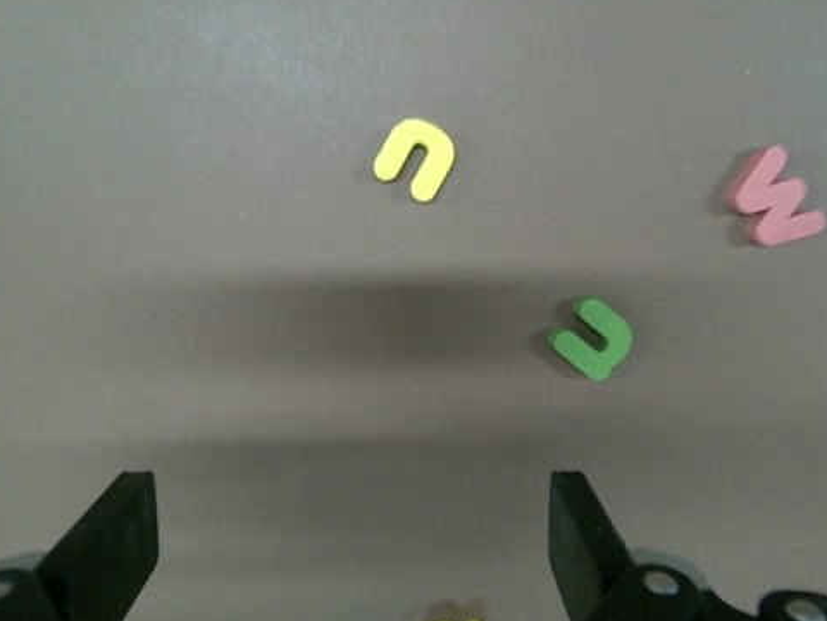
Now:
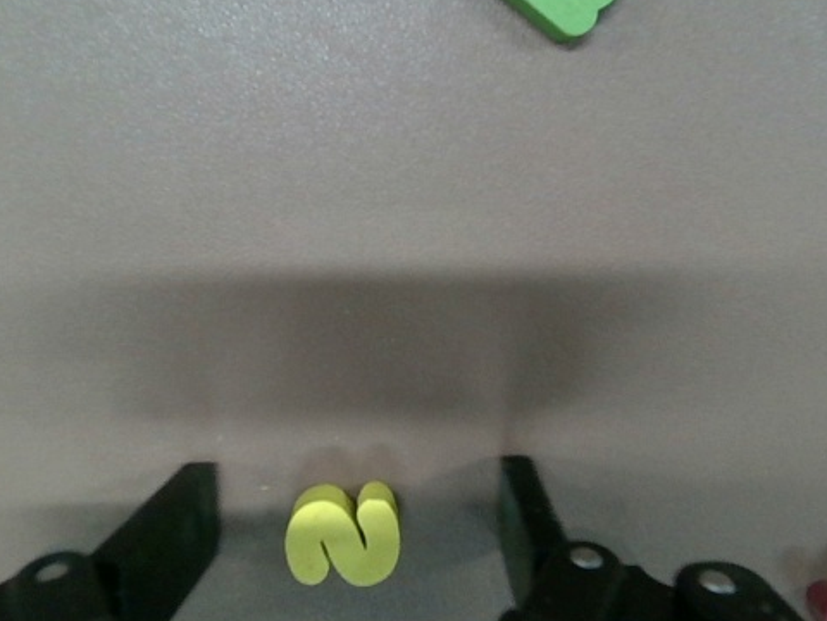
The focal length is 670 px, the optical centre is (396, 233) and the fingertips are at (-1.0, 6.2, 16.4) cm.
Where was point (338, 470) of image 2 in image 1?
[450, 612]
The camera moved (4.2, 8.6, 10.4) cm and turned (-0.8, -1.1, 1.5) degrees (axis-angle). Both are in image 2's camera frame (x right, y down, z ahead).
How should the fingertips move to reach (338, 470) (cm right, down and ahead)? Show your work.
Match in image 1: (450, 612)
Lens distortion: small
Corrected for the turn = (450, 612) rotated by (0.8, 1.1, -1.5) degrees = (472, 599)
Disparity in x = 472 − 338 = 134 px
Pixels from centre = 472 − 396 = 76 px
Depth = (focal length × move right − pixels from centre × move ahead) / disparity = (670 × 4.2 − 76 × 10.4) / 134 = (2814 − 790.4) / 134 = 2023.6 / 134 = 15.1 cm
Right of the camera = (x − centre x) × depth / focal length = (338 − 396) × 15.1 / 670 = -1.3 cm
Down from the camera = (y − centre y) × depth / focal length = (470 − 233) × 15.1 / 670 = 5.3 cm
From the fingertips = (right, down, depth) − fingertips = (-1.3, 5.3, 15.1) − (-1.0, 6.2, 16.4) = (-0.3, -0.9, -1.3) cm
Would closing now pinch that exact spot? yes
